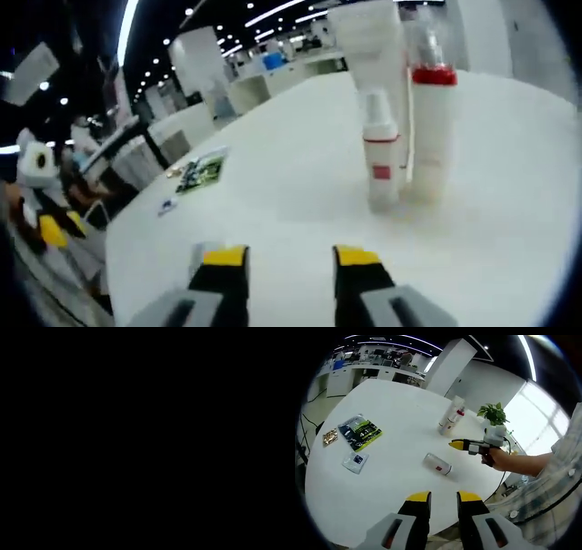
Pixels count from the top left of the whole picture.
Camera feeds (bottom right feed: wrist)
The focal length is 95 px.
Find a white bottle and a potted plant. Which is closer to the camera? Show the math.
White bottle: at (437, 463), depth ~ 26.9 cm
Potted plant: at (494, 420), depth ~ 90.1 cm
Comparison: 26.9 < 90.1
Closer: white bottle
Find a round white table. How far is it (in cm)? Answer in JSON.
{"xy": [384, 483], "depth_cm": 17.5}
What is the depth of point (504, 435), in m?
0.259
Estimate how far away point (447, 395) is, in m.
3.317
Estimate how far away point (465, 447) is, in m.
0.300
